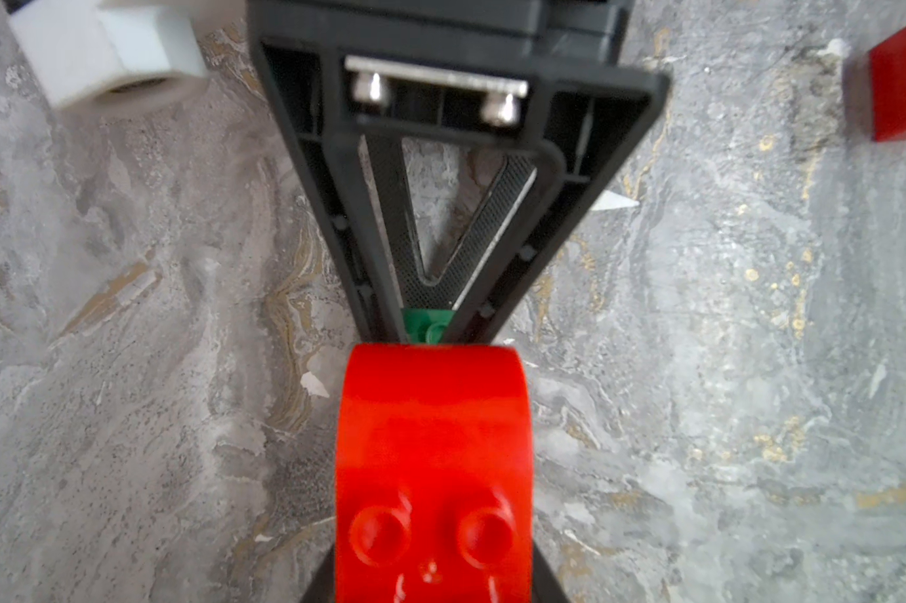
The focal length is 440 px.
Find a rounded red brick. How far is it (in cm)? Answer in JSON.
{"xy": [429, 480], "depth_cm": 7.1}
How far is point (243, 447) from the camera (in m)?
0.178
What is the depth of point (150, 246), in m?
0.183
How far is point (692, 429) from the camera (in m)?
0.162
